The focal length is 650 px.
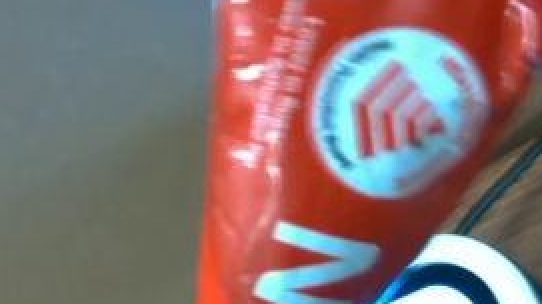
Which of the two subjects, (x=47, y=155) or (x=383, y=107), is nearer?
(x=383, y=107)

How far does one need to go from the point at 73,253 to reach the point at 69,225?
2.0 cm

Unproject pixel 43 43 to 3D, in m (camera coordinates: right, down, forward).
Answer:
(-0.063, -0.030, 0.176)

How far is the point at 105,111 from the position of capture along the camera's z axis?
20.1 centimetres

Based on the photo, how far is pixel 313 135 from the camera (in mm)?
61

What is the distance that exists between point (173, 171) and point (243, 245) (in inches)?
6.58

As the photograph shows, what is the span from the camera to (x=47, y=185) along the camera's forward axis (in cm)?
22.0

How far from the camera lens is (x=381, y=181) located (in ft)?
0.207

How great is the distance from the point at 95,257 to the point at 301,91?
0.718 feet

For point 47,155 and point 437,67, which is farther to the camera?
point 47,155

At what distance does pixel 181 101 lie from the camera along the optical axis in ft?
0.671

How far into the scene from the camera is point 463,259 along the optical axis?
0.592 feet

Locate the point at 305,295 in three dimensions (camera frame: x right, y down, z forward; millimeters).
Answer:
(3, 15, 67)

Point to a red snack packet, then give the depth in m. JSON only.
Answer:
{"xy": [349, 167], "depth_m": 0.062}

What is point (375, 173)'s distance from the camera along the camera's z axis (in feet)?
0.206

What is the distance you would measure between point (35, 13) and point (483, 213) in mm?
193

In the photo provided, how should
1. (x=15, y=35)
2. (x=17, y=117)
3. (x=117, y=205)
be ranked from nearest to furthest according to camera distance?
(x=15, y=35)
(x=17, y=117)
(x=117, y=205)

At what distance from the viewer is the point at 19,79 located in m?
0.183
